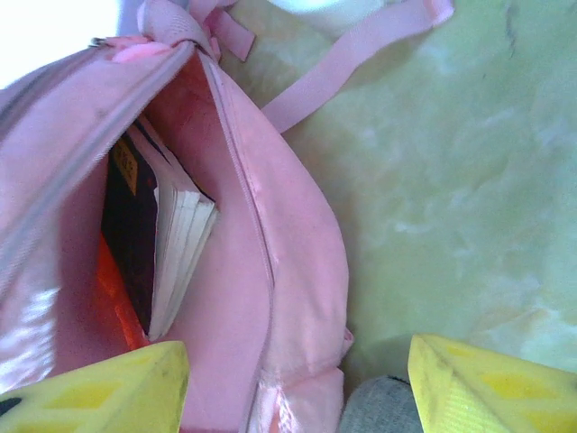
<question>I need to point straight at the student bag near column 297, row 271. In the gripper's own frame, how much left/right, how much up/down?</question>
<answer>right: 0.2cm / down: 3.3cm</answer>
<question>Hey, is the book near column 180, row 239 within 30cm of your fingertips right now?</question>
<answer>yes</answer>
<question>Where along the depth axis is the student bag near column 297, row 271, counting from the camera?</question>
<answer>18.8cm</answer>
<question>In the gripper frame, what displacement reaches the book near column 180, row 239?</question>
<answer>left: 8.3cm / down: 5.1cm / forward: 15.9cm</answer>
